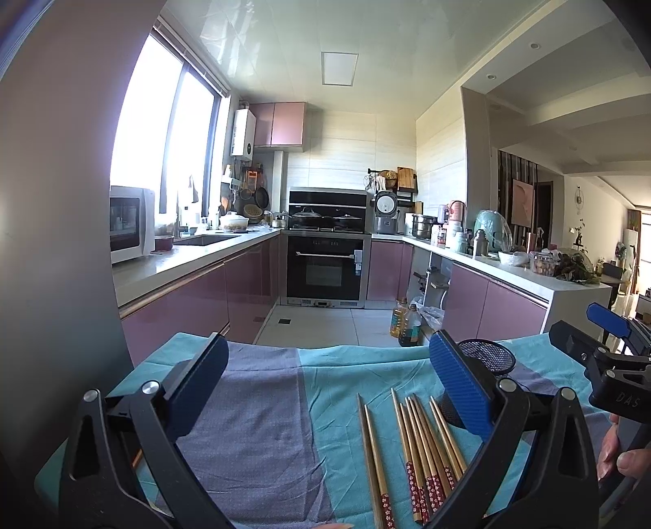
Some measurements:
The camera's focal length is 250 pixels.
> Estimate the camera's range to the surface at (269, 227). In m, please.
2.41m
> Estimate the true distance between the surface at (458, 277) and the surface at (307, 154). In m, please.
2.14m
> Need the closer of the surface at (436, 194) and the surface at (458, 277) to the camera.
the surface at (458, 277)
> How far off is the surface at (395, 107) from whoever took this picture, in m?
2.31m
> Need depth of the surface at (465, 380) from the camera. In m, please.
0.07m
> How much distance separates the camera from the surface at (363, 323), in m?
2.15m
